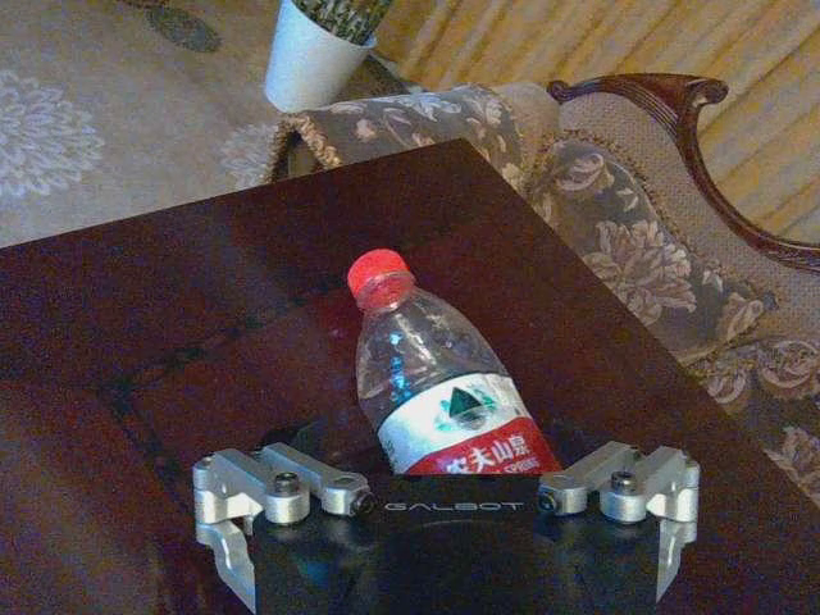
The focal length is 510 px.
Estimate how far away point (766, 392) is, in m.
1.20
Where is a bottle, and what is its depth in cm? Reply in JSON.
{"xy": [433, 392], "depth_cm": 20.2}
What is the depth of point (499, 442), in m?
0.19
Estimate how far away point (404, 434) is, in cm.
20.1
